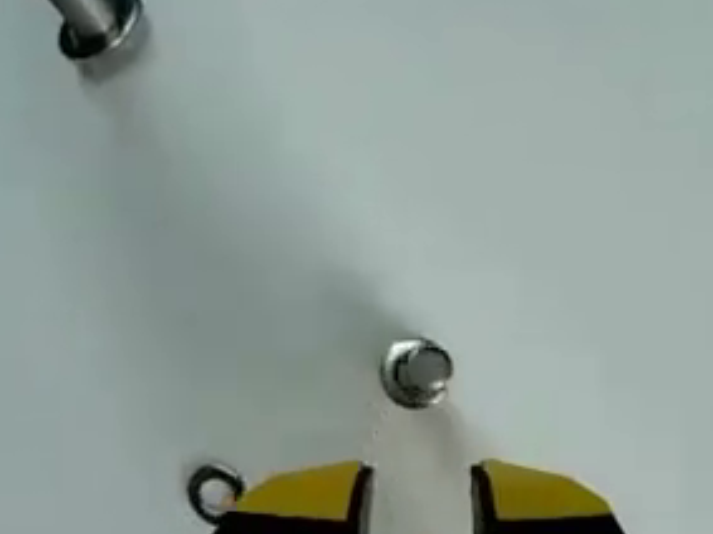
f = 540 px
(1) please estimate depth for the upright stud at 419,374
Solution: The depth is 14.5 cm.
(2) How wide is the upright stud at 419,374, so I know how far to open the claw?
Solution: I'd say 2.0 cm.
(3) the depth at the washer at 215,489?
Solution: About 13.7 cm from the camera.
